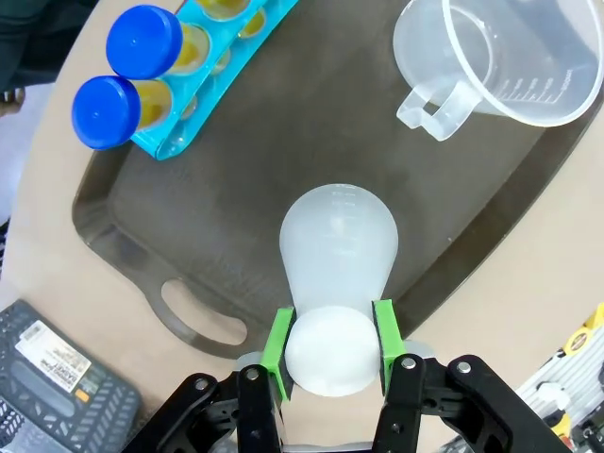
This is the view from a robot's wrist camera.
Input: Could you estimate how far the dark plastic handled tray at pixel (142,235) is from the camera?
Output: 27.1 cm
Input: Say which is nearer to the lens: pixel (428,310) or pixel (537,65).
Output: pixel (537,65)
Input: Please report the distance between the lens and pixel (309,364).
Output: 11.8 cm
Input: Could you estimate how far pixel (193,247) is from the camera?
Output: 27.3 cm
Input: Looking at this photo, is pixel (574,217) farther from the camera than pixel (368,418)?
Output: nope
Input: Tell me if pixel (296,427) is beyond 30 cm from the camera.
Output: yep
